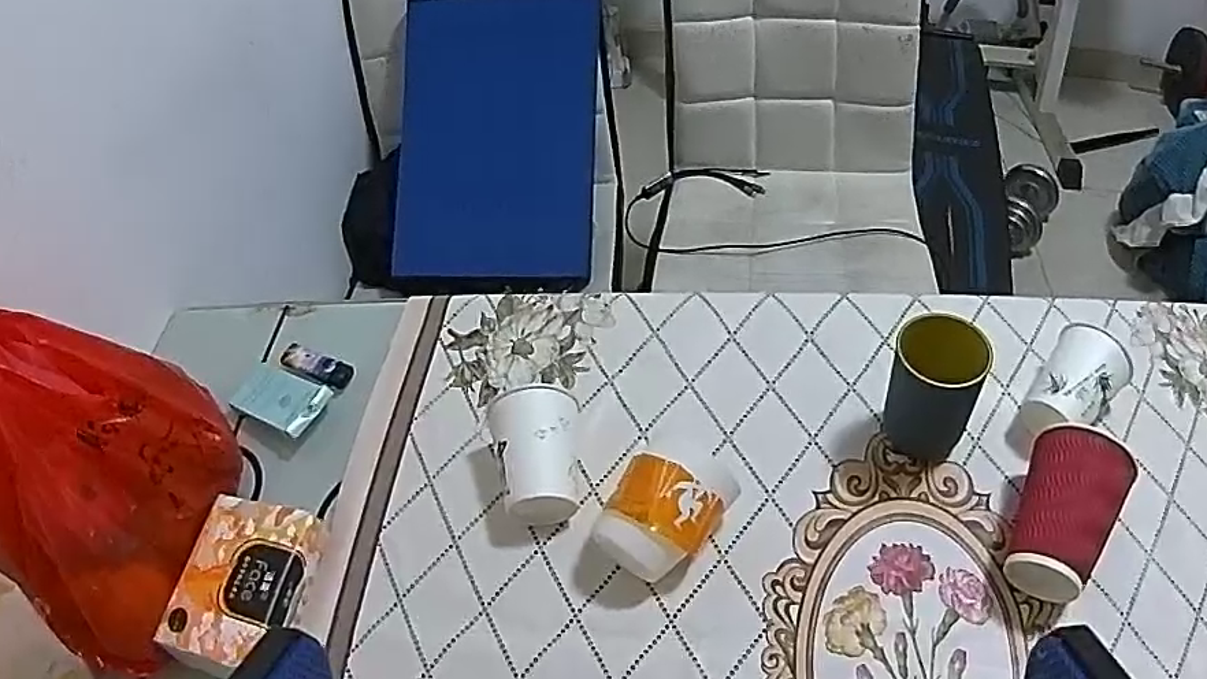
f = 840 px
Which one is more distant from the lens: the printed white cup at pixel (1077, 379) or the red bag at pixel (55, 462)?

printed white cup

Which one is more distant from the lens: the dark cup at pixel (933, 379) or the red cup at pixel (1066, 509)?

dark cup

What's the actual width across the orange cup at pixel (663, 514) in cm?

7.1

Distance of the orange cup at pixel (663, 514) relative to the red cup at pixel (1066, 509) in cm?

27.4

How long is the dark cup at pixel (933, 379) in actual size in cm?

11.1

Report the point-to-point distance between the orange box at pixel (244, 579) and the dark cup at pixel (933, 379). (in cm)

52.1

